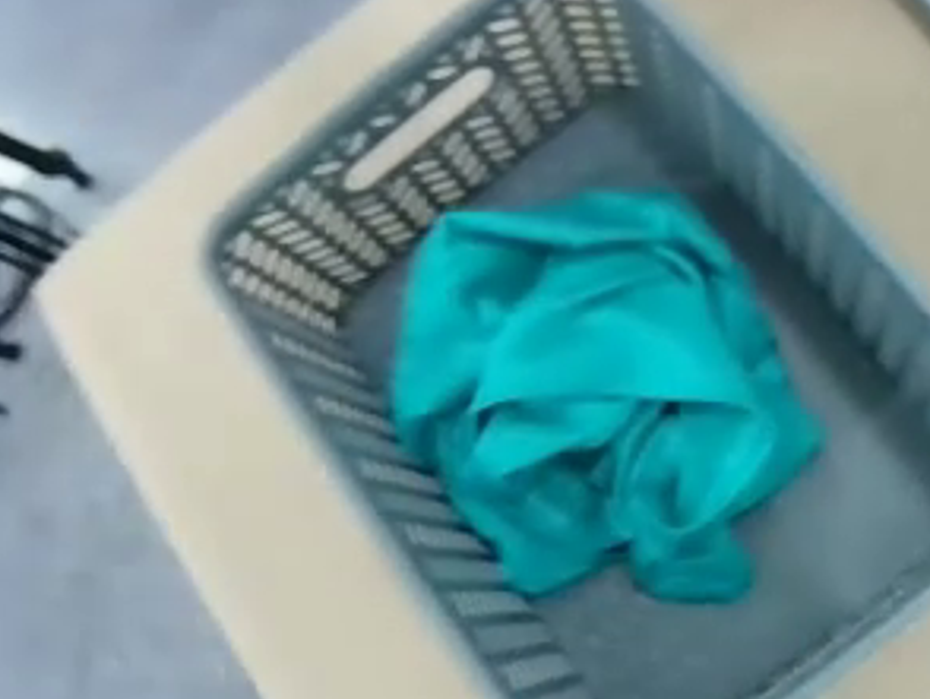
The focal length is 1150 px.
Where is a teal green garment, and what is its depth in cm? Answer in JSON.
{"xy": [596, 396], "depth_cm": 46.4}
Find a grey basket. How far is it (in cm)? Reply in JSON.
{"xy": [567, 80], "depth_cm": 53.3}
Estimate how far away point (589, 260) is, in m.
0.485
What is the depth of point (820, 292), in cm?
51.8
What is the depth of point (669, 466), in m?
0.466
